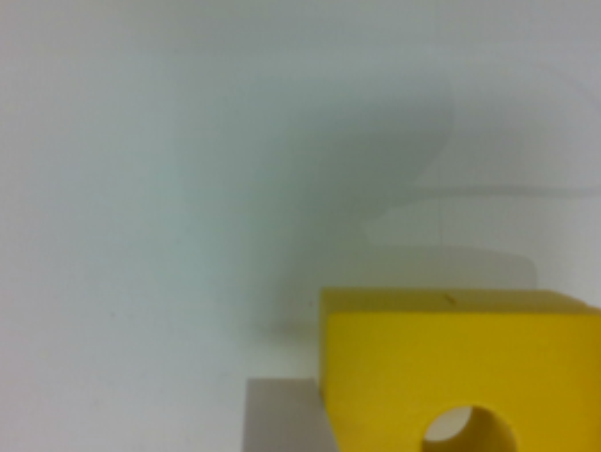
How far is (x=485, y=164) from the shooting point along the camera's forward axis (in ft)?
0.56

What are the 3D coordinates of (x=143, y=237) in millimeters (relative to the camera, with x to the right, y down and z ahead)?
(-37, 3, 167)

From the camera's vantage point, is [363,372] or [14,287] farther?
[14,287]

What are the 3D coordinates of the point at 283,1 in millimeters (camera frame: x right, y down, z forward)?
(-4, -53, 165)

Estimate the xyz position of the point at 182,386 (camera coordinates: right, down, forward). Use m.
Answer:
(-0.029, 0.039, 0.170)

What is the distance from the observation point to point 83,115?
16.4cm

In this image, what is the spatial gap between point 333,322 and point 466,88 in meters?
0.08

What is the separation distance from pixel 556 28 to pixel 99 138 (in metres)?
0.11

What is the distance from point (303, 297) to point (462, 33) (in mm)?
74

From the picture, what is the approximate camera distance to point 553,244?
174 millimetres

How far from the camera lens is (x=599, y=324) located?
12.1 cm

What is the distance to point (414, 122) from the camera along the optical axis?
170 mm

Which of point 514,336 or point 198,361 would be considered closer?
point 514,336

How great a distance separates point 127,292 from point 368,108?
73mm

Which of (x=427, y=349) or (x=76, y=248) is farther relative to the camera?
(x=76, y=248)

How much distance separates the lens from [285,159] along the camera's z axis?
0.17m

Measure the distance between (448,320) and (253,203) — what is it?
0.06 meters

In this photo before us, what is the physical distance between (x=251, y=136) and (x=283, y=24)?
0.090ft

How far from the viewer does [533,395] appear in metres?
0.12

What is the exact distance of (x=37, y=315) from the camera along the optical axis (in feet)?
0.55

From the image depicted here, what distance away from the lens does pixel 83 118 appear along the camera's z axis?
0.16 metres
